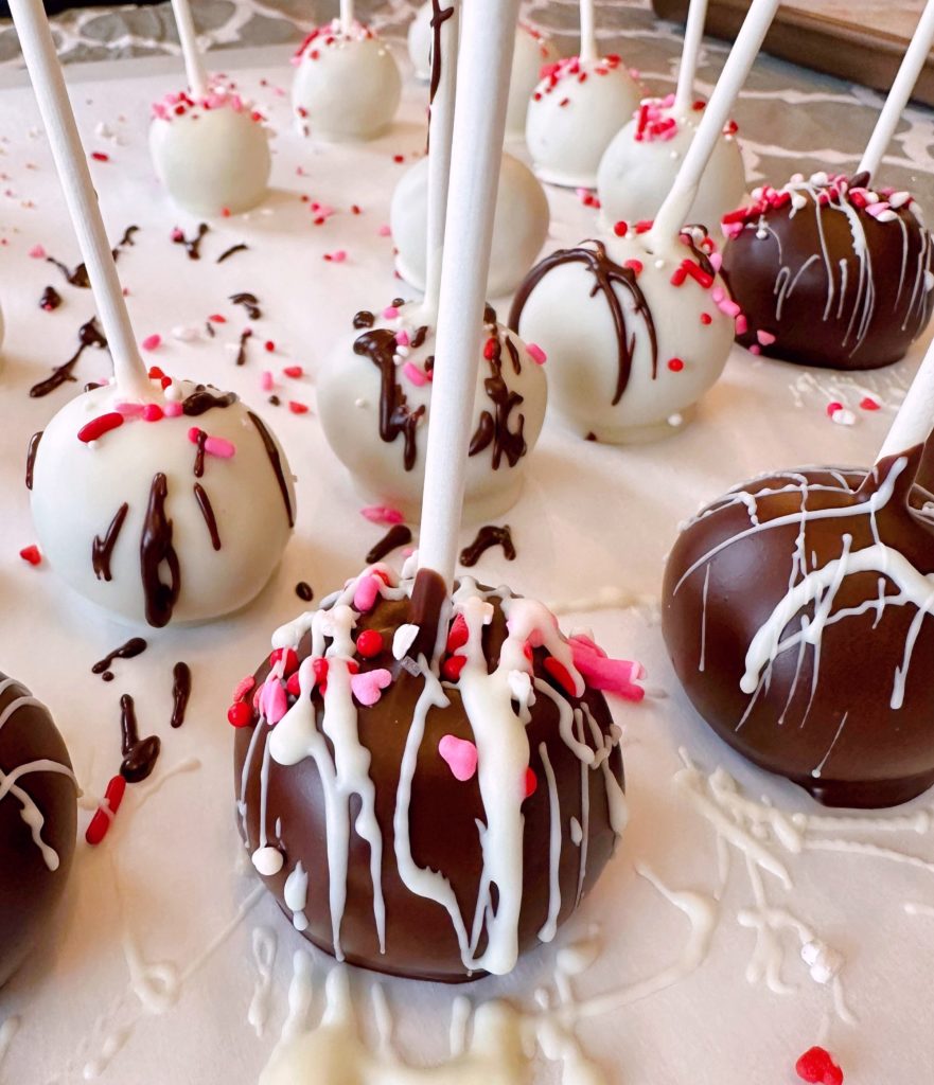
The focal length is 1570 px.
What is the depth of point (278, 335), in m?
0.30
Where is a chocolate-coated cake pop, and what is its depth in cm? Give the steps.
Pixel: (428, 777)
Edge pixels: (292, 624), (559, 923)
Apparent span = √((559 − 292)² + (923 − 624)²) = 401 px
Real span ≈ 4.6 cm
Depth = focal length × real span ÷ apparent span = 1570 × 4.6 ÷ 401 = 18.0 cm
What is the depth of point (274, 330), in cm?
30.3
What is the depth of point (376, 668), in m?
0.18
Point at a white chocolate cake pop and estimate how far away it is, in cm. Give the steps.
Pixel: (162, 502)
Edge pixels: (32, 467), (287, 535)
Apparent span = √((287 − 32)² + (535 − 467)²) = 264 px
Real span ≈ 3.7 cm
Depth = focal length × real span ÷ apparent span = 1570 × 3.7 ÷ 264 = 22.0 cm
